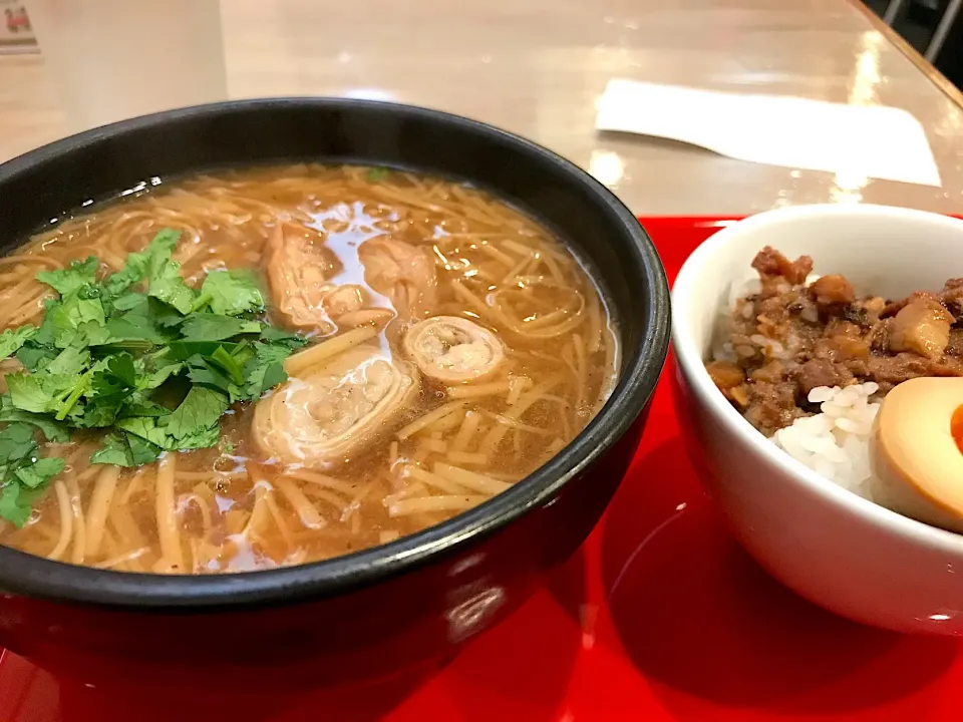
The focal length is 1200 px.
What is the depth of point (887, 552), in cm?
25.9
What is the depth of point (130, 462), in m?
0.287
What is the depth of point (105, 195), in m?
0.372
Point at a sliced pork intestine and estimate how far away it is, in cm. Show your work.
Position in the image: (333, 407)
Opposite edges: (257, 443), (415, 369)
Size in the image = sqrt((415 - 257)^2 + (443 - 369)^2) = 174 px
True size: about 4.4 cm
Depth = focal length * true size / size in the image = 1200 * 4.4 / 174 = 30.3 cm
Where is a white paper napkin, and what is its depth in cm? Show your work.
Position in the image: (775, 129)
Opposite edges: (601, 102), (932, 153)
Size in the image = sqrt((932 - 601)^2 + (153 - 102)^2) = 335 px
True size: about 14.7 cm
Depth = focal length * true size / size in the image = 1200 * 14.7 / 335 = 52.7 cm
